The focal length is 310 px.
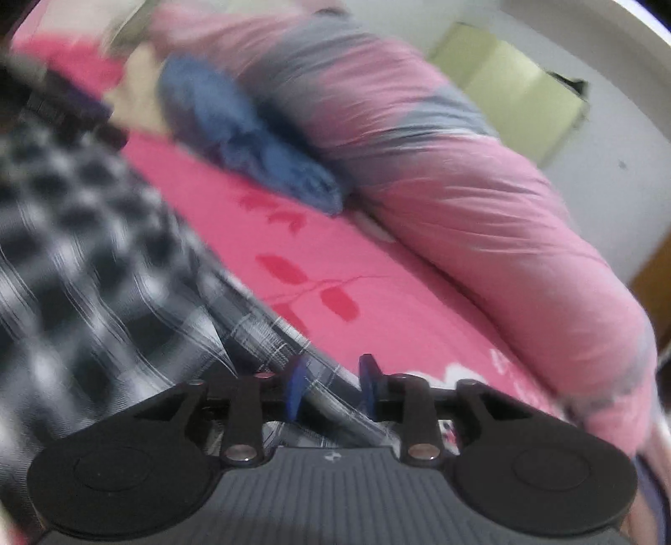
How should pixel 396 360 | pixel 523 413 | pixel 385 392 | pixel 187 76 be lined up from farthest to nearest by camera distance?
pixel 187 76
pixel 396 360
pixel 385 392
pixel 523 413

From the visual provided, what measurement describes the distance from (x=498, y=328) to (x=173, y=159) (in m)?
0.565

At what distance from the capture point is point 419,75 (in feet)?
1.329

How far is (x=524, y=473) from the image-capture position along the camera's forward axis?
0.044 m

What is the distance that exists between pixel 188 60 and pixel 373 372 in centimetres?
52.6

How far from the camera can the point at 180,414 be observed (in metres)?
0.067

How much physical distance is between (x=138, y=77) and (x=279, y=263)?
40.3 centimetres

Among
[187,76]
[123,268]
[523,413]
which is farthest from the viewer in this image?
[187,76]

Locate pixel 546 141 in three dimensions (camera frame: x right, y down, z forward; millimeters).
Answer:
(1320, -894, 1449)

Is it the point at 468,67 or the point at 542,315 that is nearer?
the point at 542,315

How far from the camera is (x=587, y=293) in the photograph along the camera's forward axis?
36.4 centimetres

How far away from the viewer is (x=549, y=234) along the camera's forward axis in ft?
1.226

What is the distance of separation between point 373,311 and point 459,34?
7.520 ft

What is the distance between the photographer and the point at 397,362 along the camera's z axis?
298 mm

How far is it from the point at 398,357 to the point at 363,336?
0.142 ft

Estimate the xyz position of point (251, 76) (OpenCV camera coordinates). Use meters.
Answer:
(-0.149, -0.389, 0.470)

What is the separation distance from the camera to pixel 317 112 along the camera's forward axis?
460 mm

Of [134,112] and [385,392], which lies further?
[134,112]

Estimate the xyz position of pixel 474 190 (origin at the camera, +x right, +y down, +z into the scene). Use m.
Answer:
(0.200, -0.135, 0.396)

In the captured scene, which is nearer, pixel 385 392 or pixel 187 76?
pixel 385 392

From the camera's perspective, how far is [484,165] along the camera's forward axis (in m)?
0.384

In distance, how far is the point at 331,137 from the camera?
47.5cm

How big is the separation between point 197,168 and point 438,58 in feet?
6.993
